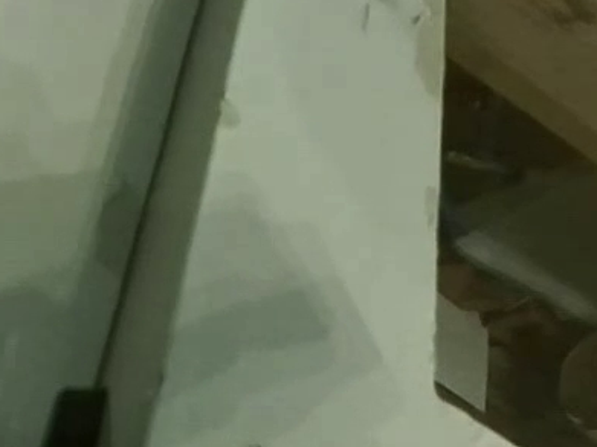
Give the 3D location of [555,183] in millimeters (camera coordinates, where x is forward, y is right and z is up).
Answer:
(495, 109, 17)

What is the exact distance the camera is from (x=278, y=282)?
0.196 metres

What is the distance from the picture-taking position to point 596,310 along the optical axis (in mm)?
549

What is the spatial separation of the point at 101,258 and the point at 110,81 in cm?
4.0

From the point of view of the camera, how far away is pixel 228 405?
17.4 cm

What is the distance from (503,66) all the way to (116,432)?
0.725 feet

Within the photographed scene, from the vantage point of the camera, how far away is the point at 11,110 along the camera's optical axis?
0.191 m

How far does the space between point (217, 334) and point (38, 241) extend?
0.033 meters

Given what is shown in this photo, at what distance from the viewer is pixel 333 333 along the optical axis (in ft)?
0.653

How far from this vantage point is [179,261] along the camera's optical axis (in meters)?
0.184

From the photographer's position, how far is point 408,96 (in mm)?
252

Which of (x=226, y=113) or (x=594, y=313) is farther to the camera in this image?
(x=594, y=313)

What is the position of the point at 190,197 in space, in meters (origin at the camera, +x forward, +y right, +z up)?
(0.195, -0.019, 0.004)

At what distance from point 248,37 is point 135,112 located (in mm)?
30

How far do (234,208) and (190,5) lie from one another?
0.197 ft

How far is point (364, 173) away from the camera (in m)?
0.228

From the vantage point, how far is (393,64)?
0.254 metres

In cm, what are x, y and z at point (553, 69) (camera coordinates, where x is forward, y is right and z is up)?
(36.6, 8.0, 4.8)
